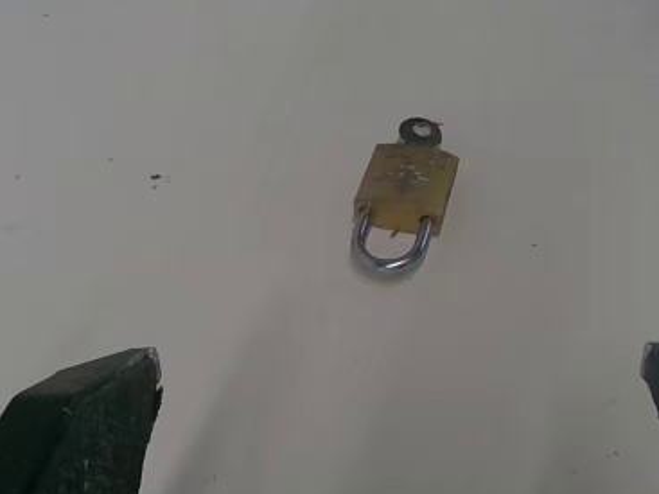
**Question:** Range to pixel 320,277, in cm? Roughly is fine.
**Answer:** 18cm

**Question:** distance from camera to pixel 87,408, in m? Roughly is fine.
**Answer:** 0.08m

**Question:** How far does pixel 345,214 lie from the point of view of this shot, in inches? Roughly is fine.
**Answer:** 8in

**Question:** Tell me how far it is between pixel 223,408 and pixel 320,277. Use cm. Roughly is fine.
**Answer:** 4cm

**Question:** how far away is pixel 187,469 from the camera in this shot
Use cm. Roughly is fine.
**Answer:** 15cm

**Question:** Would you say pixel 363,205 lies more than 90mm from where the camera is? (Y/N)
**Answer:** Y

